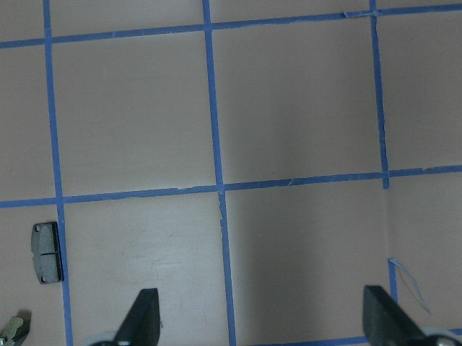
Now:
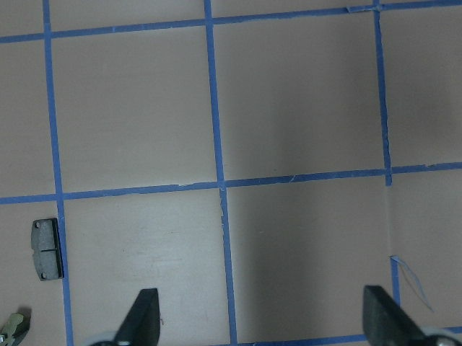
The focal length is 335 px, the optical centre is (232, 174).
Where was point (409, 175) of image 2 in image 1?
[406, 178]
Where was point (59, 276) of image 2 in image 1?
[59, 279]
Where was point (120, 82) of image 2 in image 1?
[119, 87]
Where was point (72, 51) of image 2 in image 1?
[72, 56]
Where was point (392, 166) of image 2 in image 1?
[389, 169]
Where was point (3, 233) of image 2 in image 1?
[4, 236]
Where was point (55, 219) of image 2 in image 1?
[55, 223]
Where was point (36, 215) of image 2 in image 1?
[36, 218]
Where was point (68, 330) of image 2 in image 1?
[67, 333]
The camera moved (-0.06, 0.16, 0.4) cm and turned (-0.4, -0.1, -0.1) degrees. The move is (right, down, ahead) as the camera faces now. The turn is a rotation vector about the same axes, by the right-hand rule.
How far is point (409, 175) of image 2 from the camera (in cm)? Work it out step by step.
In image 1: (406, 178)
Lens distortion: small
Without the rotation = (406, 178) rotated by (0.4, 0.1, 0.1) degrees = (407, 176)
Shift in x = 407 − 409 = -2 px, too small to triangulate
Depth ≈ 48.5 cm
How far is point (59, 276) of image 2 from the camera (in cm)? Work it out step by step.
In image 1: (59, 279)
Lens distortion: small
Without the rotation = (59, 279) rotated by (0.4, 0.1, 0.1) degrees = (60, 276)
Shift in x = 60 − 59 = 1 px, too small to triangulate
Depth ≈ 48.3 cm
